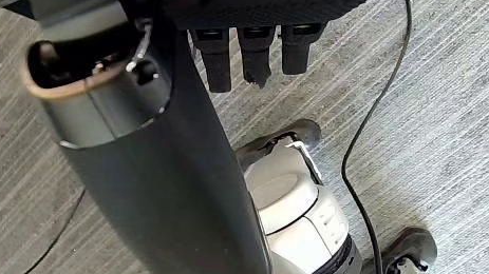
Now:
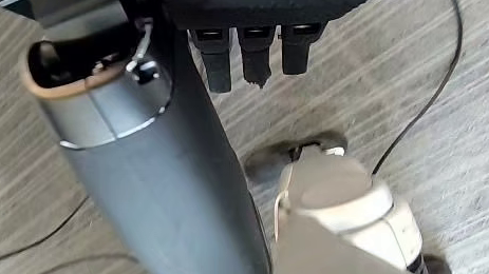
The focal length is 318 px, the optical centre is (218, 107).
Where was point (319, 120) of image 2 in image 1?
[290, 111]
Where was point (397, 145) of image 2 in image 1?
[367, 125]
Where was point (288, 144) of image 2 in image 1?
[264, 139]
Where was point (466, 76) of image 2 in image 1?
[419, 49]
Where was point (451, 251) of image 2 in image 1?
[431, 219]
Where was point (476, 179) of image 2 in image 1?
[444, 146]
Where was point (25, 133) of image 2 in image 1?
out of view
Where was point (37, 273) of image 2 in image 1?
out of view
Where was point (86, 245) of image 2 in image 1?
out of view
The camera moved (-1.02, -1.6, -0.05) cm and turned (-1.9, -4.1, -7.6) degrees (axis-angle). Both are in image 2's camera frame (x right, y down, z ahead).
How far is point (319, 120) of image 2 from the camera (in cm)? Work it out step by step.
Match in image 1: (290, 111)
Lens distortion: small
Without the rotation = (290, 111) rotated by (1.9, 4.1, 7.6) degrees = (314, 112)
Disparity in y = 112 - 120 = -8 px, too small to triangulate
Depth ≈ 57.8 cm
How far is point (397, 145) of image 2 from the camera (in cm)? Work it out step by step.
Match in image 1: (367, 125)
Lens distortion: small
Without the rotation = (367, 125) rotated by (1.9, 4.1, 7.6) degrees = (392, 137)
Disparity in y = 137 - 145 = -8 px, too small to triangulate
Depth ≈ 54.7 cm
